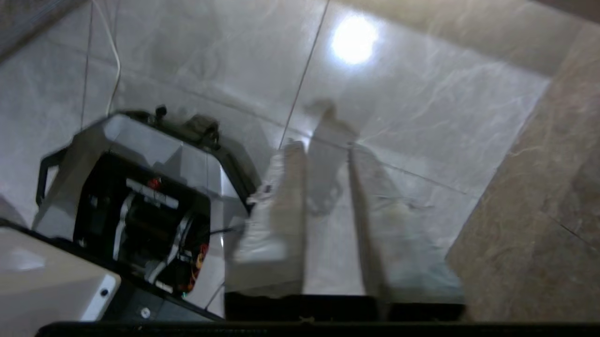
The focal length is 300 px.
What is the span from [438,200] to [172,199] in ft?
2.237

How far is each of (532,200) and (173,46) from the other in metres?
0.934

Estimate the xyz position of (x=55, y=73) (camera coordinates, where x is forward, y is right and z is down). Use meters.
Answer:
(0.853, -0.702, -0.276)

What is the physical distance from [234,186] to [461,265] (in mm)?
646

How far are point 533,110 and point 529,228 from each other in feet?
0.974

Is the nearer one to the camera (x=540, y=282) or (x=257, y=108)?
(x=540, y=282)

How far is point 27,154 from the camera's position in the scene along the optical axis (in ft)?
3.126

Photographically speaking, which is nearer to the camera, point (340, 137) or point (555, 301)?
point (555, 301)

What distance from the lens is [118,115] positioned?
617mm

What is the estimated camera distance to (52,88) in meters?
0.868

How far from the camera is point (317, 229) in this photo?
0.920 meters

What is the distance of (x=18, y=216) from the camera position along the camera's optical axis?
104.7 cm

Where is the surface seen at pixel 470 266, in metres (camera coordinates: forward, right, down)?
(0.789, 0.440, 0.250)

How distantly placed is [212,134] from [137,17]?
364 millimetres

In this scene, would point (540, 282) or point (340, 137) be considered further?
point (340, 137)

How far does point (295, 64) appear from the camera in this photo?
77.2 cm

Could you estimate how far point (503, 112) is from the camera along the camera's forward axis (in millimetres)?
746

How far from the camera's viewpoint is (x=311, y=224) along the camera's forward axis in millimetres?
923

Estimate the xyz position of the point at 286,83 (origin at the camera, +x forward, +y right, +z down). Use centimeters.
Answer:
(79.0, -4.0, -22.7)

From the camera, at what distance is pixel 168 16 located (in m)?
0.772

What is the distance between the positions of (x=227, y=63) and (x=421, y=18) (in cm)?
48.9
